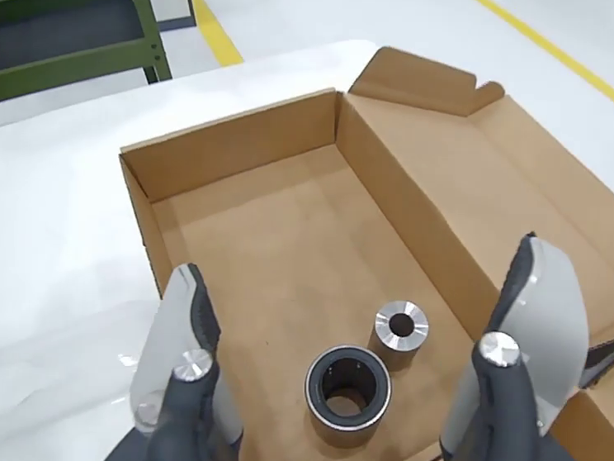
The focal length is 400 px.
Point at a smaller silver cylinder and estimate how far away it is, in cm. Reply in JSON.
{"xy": [399, 332], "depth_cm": 29.2}
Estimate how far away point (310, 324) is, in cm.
33.0
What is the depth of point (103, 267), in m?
0.354
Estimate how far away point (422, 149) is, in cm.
37.9
